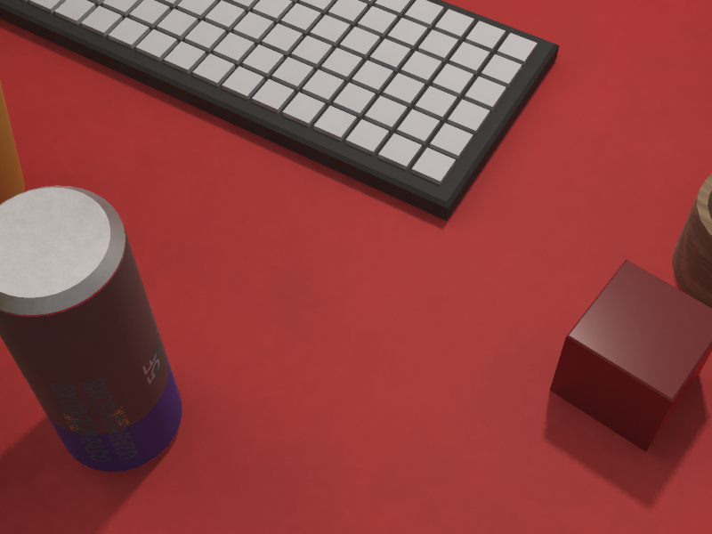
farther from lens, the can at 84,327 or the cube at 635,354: the cube
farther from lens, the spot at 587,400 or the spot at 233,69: the spot at 233,69
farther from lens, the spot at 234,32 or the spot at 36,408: the spot at 234,32
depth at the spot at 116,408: 389 millimetres
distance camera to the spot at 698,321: 419 millimetres
